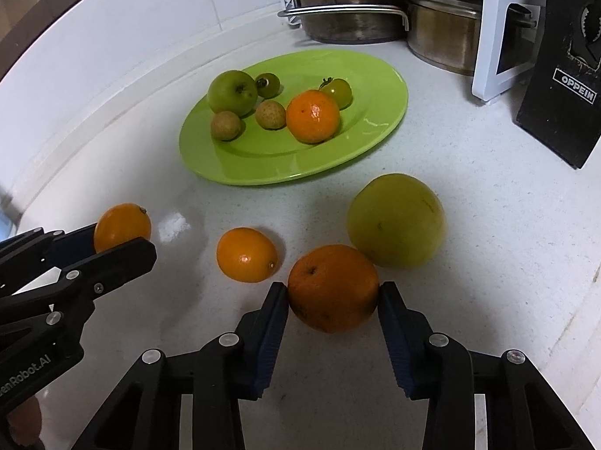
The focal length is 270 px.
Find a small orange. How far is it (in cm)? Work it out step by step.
Location: (247, 254)
Edges: (248, 227), (248, 283)
Span in pixels = 283 - 227 = 56 px
Actual span ≈ 3.1 cm
Distance from the camera = focal length × actual span / span in pixels = 270 × 3.1 / 56 = 14.9 cm
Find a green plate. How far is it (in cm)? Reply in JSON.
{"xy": [241, 173], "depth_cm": 18.4}
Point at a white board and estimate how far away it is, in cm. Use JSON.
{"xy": [492, 24], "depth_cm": 14.5}
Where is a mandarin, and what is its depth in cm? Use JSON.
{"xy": [312, 116], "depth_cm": 18.5}
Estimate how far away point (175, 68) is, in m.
0.367
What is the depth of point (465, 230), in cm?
15.6
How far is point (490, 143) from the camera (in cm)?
19.7
